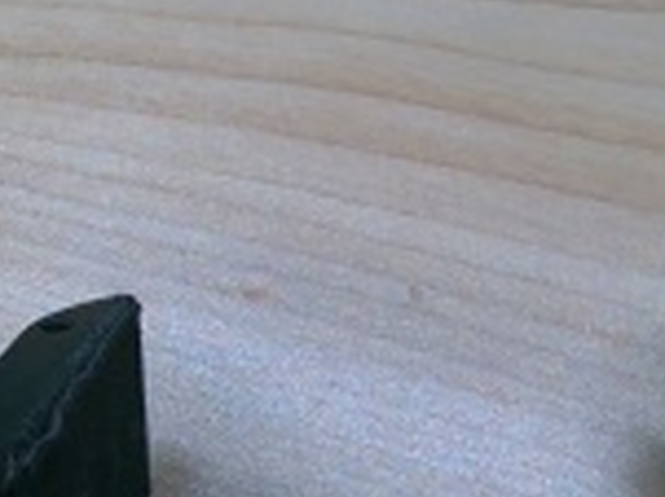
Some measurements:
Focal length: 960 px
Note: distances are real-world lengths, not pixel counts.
How far off is the spot at (68, 252) from the spot at (583, 98)?
=> The distance is about 7.3 centimetres.
Distance of the spot at (491, 173) from the lens?
=> Its depth is about 12.8 centimetres.
What's the distance between the spot at (411, 63) and the spot at (477, 437)?
=> Looks like 5.8 centimetres.
The spot at (411, 63) or the spot at (477, 437), farther from camera?
=> It would be the spot at (411, 63).
The spot at (491, 173) and the spot at (323, 94): distance?
=> approx 2.6 centimetres
i need the depth for the spot at (213, 182)
=> It's 12.8 centimetres away.
What depth does the camera see the spot at (68, 252) at?
=> Somewhere near 12.2 centimetres.
